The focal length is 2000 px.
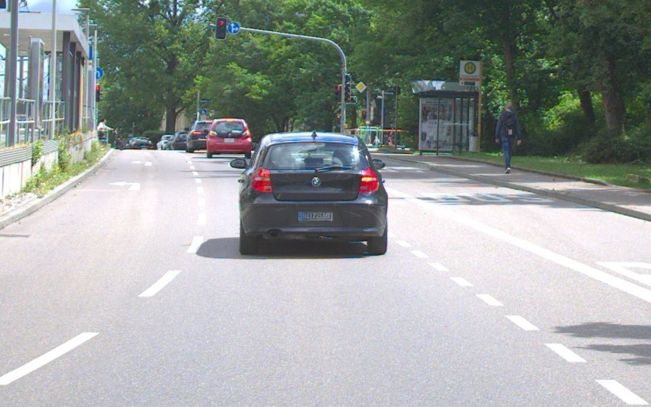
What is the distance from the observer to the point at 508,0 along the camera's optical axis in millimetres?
69577

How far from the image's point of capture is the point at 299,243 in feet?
73.2

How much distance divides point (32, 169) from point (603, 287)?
1853cm

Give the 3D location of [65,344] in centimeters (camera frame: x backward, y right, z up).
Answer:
(-1407, -181, -98)

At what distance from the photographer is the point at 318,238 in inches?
868

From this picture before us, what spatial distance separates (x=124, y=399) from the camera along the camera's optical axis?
1130 cm

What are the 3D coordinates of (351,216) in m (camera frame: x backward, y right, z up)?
(-22.01, 0.29, -0.14)

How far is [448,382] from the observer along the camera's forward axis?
12.0 meters

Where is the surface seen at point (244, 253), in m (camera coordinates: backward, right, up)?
(-23.87, -0.96, -0.58)

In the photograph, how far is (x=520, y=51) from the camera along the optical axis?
70.2 metres

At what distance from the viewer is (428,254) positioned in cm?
2375

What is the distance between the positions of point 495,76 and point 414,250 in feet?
158

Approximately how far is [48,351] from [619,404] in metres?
4.28

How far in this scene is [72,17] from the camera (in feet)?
171

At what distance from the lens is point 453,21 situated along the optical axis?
70.9 m
